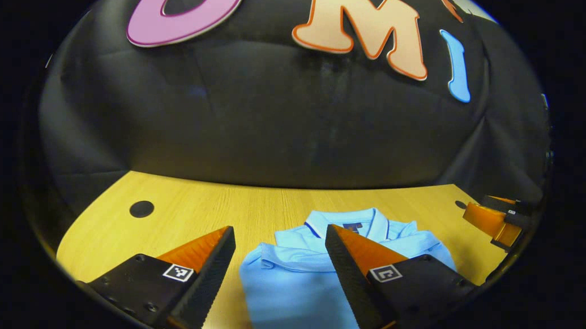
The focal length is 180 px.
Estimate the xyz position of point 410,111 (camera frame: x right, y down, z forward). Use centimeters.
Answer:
(26.1, -12.9, 32.2)

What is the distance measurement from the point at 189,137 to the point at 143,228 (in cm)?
20.6

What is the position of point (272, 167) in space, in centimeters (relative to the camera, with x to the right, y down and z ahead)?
(-4.0, 0.6, 34.9)

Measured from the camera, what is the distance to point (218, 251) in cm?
9.7

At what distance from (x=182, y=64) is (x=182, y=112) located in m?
0.098

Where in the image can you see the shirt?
[295, 294]

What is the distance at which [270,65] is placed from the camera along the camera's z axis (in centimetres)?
24.6

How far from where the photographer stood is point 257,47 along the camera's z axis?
0.737 ft

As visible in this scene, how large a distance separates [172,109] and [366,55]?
0.368 meters

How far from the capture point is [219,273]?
9.0 cm

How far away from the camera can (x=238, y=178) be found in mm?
355

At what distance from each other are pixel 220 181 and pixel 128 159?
24.0 cm

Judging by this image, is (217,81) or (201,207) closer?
(217,81)

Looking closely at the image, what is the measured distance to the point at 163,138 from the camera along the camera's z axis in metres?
0.281

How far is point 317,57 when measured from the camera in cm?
24.8

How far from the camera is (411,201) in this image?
0.380 metres

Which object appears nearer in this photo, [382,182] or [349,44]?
[349,44]

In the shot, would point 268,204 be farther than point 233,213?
Yes
